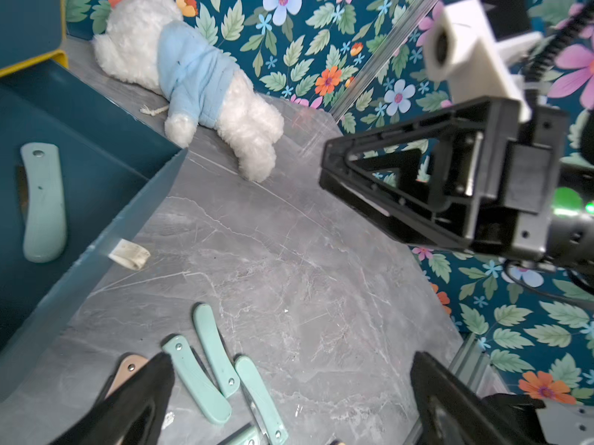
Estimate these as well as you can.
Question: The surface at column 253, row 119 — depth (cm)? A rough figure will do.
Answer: 44 cm.

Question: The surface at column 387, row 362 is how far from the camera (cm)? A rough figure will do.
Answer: 43 cm.

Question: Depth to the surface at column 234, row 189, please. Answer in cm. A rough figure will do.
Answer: 43 cm.

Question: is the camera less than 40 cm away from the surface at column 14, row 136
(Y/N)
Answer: Y.

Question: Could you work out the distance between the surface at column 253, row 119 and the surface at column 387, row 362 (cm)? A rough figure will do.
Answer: 46 cm.

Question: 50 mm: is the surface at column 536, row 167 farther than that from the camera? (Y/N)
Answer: Y.

